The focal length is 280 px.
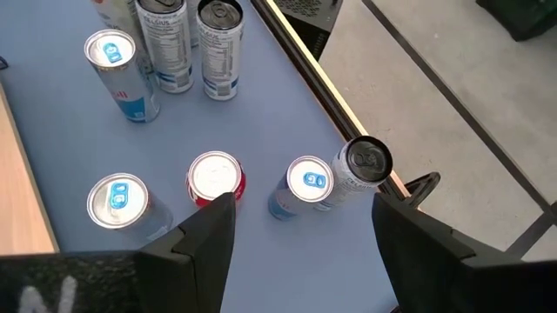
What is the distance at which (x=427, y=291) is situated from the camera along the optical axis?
2.83 inches

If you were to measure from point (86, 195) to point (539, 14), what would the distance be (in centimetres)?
266.5

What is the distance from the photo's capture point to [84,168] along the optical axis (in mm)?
388

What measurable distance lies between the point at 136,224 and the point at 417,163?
4.696ft

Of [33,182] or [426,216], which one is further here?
[33,182]

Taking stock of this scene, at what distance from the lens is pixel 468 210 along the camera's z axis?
4.517 feet

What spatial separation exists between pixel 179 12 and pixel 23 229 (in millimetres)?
300

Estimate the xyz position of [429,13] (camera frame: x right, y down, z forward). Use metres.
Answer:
(1.023, -1.008, 1.944)

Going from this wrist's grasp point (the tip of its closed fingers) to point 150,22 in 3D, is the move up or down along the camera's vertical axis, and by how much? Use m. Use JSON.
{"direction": "up", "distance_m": 0.178}

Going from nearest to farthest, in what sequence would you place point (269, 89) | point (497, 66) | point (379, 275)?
point (379, 275)
point (269, 89)
point (497, 66)

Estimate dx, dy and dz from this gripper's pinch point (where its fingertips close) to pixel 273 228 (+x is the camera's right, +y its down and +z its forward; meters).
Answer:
(-0.023, 0.083, 0.299)

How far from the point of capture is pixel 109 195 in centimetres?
25.8

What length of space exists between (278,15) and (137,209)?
446 mm

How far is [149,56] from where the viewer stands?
41.6 centimetres

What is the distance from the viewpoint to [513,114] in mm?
1702

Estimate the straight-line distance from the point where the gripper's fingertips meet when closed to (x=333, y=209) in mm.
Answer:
337

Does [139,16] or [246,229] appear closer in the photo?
[139,16]

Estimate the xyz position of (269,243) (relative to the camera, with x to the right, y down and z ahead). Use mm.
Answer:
(-19, 121, 400)

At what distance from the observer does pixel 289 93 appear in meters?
0.498

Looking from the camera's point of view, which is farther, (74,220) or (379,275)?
(379,275)

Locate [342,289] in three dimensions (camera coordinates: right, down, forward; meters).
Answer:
(0.084, 0.185, 0.395)

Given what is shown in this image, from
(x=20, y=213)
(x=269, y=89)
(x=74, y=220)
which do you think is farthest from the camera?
(x=269, y=89)

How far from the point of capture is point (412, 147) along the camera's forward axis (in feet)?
4.818

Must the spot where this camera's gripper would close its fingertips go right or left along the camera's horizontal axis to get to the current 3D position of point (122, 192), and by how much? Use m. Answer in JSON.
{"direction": "left", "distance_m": 0.160}

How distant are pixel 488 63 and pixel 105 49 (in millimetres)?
2250

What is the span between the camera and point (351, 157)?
0.974 ft

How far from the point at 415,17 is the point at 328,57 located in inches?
31.41
